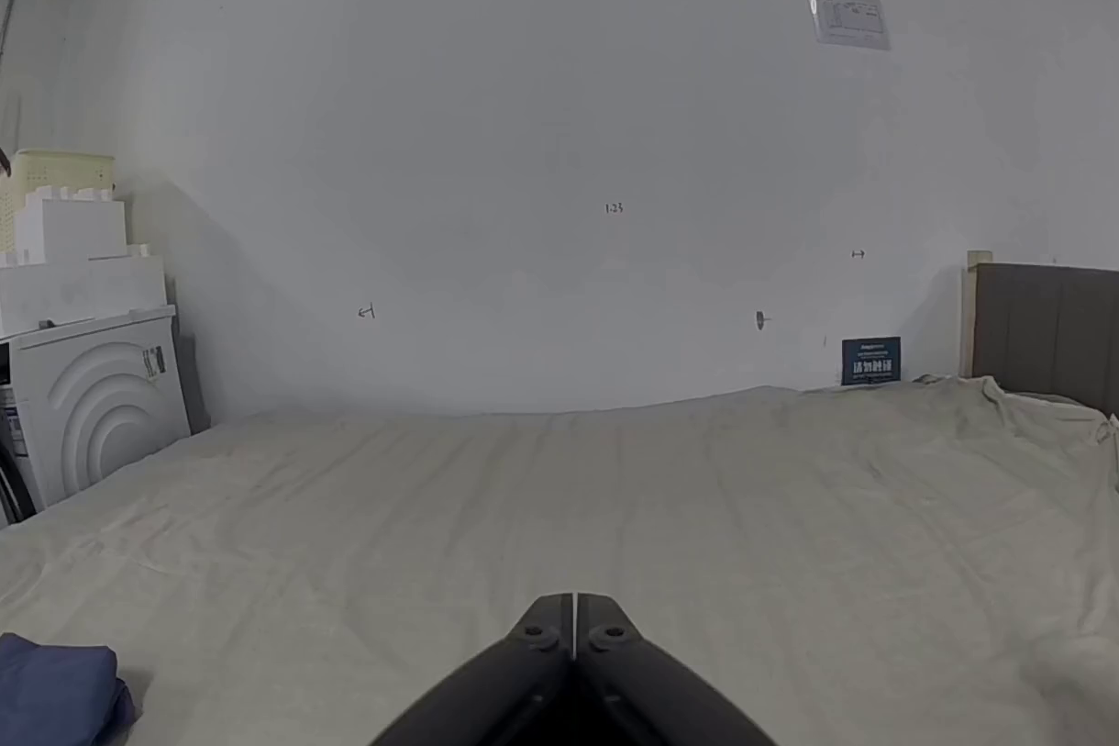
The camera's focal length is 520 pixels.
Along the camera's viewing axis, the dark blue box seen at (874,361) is 120 centimeters out.
